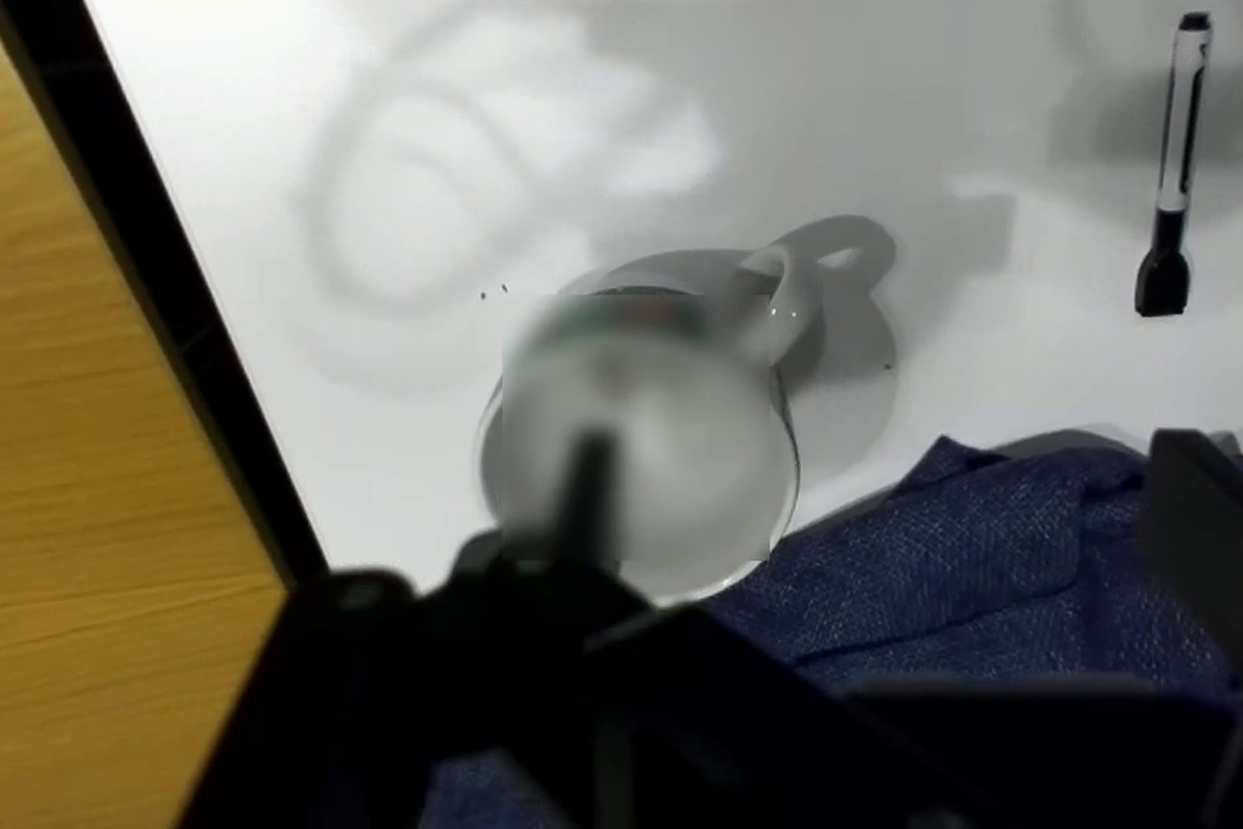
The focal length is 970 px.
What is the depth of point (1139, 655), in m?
0.44
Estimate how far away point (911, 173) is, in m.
0.40
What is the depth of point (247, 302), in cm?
42.8
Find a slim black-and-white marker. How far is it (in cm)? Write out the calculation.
Location: (1161, 278)
Edge pixels: (1160, 315), (1186, 15)
Size in the image = sqrt((1186 - 1160)^2 + (315 - 15)^2) = 301 px
Physical size: about 12.1 cm
Distance from the camera = focal length * physical size / size in the image = 970 * 12.1 / 301 = 39.0 cm
